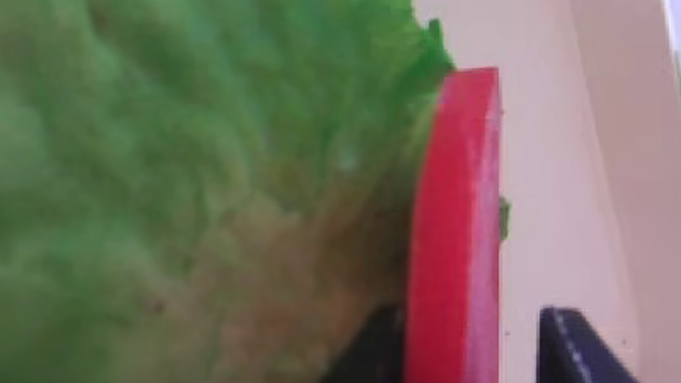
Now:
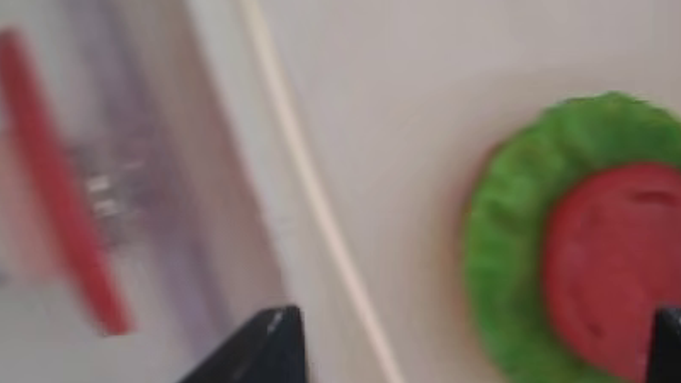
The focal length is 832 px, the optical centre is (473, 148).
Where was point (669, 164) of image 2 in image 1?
[377, 72]
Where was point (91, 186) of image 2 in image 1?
out of view
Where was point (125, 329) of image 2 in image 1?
out of view
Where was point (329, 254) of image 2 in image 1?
out of view
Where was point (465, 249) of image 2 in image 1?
out of view
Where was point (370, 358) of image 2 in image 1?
out of view
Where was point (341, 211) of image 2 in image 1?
out of view
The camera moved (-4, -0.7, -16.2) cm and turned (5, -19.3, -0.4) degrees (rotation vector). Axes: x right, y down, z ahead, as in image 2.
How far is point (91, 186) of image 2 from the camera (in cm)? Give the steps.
Same point in image 1: out of view, so can't triangulate
Depth by eye ~ 25.1 cm
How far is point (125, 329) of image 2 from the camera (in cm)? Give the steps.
Same point in image 1: out of view, so can't triangulate
Depth by eye ~ 20.0 cm
